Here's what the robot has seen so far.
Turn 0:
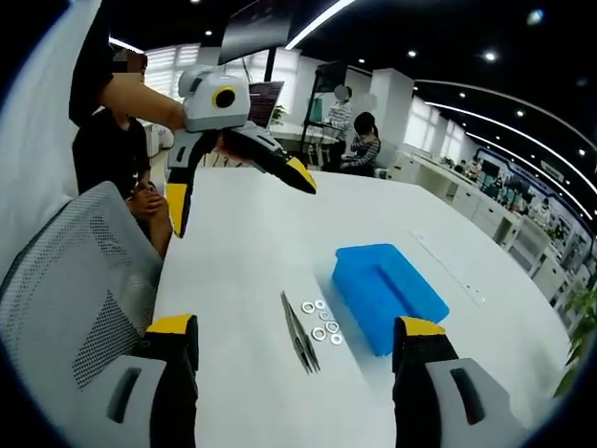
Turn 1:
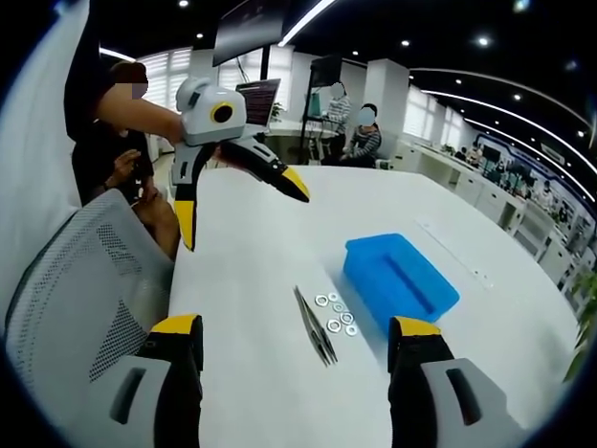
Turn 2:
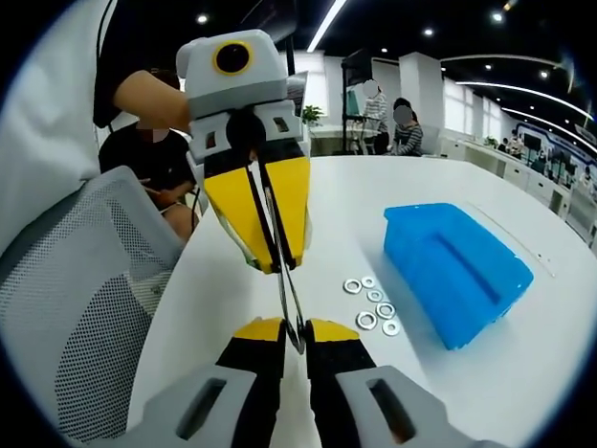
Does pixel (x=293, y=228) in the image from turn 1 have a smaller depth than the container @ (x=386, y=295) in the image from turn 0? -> no
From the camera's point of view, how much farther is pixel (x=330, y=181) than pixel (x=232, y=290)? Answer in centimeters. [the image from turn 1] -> about 41.5cm
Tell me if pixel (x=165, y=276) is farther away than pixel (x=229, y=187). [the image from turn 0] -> no
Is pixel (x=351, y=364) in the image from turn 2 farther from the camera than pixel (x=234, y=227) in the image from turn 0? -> no
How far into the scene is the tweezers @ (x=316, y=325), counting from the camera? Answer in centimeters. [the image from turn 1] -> about 22.5cm
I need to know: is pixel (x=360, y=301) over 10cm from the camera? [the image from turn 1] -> yes
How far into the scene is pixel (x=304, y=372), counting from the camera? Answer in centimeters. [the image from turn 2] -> about 11.6cm
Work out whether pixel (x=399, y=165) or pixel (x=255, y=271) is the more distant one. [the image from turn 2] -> pixel (x=399, y=165)
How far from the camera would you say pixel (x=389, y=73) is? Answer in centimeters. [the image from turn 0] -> about 294.5cm
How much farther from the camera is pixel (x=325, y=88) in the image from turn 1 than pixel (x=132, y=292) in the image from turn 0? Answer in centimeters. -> 142.8cm
